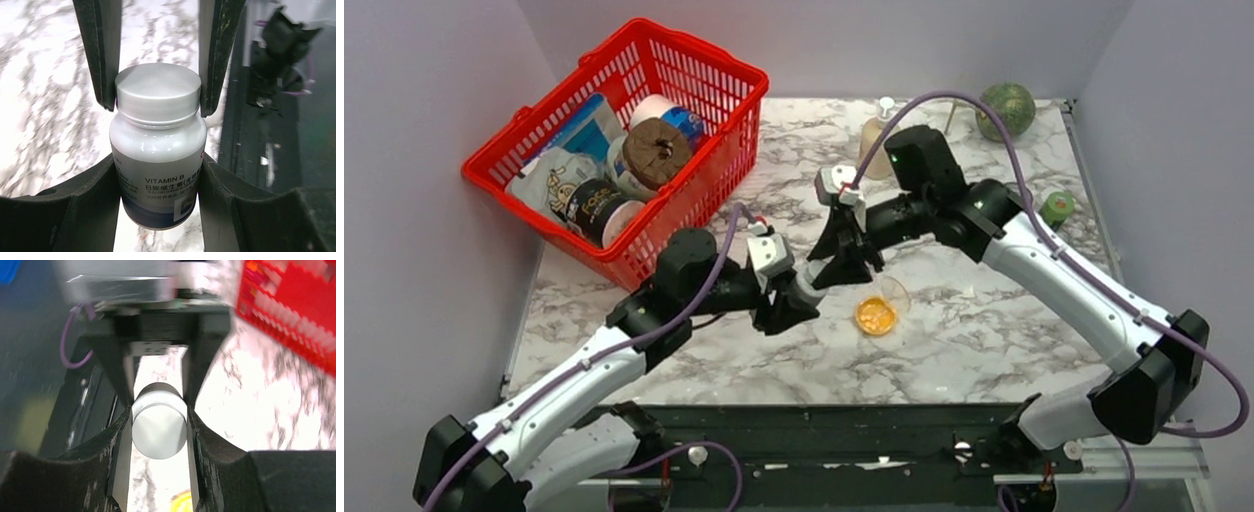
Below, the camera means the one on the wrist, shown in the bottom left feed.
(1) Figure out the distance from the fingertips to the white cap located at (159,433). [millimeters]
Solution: Around 15 mm, I'd say.
